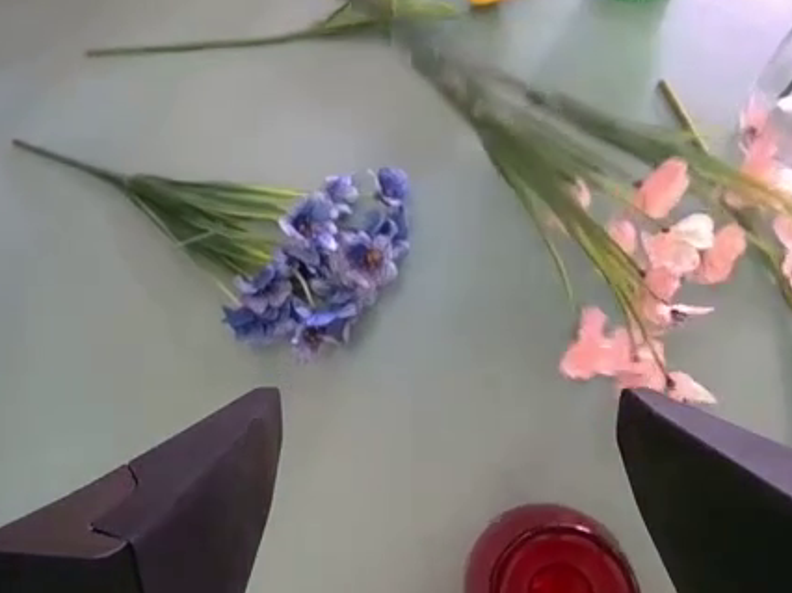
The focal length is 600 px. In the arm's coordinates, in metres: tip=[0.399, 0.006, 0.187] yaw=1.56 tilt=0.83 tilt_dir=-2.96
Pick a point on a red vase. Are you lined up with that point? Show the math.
Red vase: at (554, 592)
Going straight down, the gripper lands at: (511, 525)
Error right in the image ≈ 0.013 m
Error up in the image ≈ -0.026 m
Image right, in the arm's axes = (cos(yaw), sin(yaw)) = (cos(1.56), sin(1.56)) = (0.011, 1.000)
Image up, in the arm's axes = (-sin(yaw), cos(yaw)) = (-1.000, 0.011)
Move = error right · image right + error up · image up = 0.013 · (0.011, 1.000) + (-0.026) · (-1.000, 0.011) = (0.026, 0.013) m
Target = tip + move = (0.399, 0.006) + (0.026, 0.013) = (0.425, 0.019) m
Length of the move = √(0.026² + 0.013²) = 0.029 m
Lined up (within 0.02 m)? 0.029 ≥ 0.02, so no
